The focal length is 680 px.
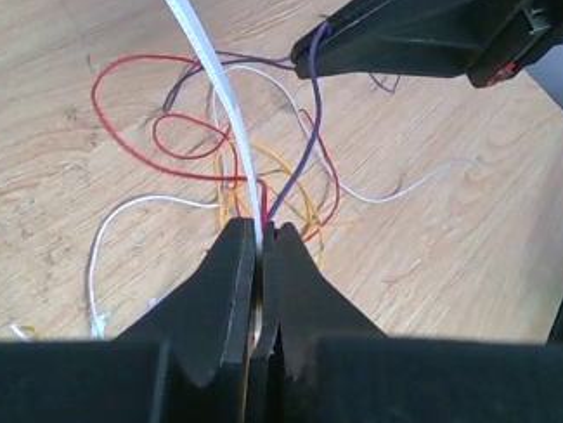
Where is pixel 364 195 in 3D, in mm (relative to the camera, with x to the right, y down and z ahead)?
(61, -13, 509)

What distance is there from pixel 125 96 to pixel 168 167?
0.055m

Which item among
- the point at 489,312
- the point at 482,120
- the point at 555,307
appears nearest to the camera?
the point at 489,312

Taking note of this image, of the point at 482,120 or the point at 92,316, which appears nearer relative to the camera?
the point at 92,316

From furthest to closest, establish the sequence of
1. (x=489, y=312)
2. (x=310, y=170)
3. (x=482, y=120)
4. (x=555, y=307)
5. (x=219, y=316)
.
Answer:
(x=482, y=120) > (x=555, y=307) > (x=489, y=312) > (x=310, y=170) > (x=219, y=316)

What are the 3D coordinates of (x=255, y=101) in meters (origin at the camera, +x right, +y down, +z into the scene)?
(-0.019, -0.081, 0.491)

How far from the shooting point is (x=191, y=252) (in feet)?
1.347

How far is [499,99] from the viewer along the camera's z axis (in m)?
0.662

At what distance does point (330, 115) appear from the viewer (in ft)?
1.727

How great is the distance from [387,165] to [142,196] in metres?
0.211

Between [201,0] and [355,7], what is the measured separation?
0.251m

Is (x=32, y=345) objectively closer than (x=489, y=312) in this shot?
Yes

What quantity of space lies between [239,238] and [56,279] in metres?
0.259

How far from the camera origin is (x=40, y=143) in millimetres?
387

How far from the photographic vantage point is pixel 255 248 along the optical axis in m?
0.123

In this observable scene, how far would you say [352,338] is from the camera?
0.120 ft

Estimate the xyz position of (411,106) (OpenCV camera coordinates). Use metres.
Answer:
(0.112, -0.091, 0.586)

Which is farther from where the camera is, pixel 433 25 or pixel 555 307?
pixel 555 307

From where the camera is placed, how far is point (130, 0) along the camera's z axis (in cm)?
47.0

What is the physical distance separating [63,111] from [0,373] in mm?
395

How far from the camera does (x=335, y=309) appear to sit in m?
0.094

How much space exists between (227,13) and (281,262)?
0.436m

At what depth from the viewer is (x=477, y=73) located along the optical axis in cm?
31.7
